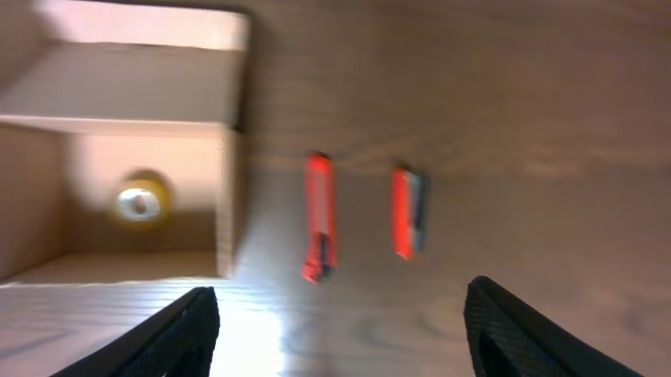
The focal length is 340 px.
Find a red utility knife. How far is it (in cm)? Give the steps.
Location: (320, 263)
Edges: (319, 280), (324, 154)
Size in pixels = √((324 − 319)² + (280 − 154)²) = 126 px
Physical size ≈ 15.1 cm
Distance from the camera = focal length × physical size / size in pixels = 340 × 15.1 / 126 = 40.7 cm
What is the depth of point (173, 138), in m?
0.38
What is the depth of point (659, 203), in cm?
47.3
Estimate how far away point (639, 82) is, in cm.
45.6
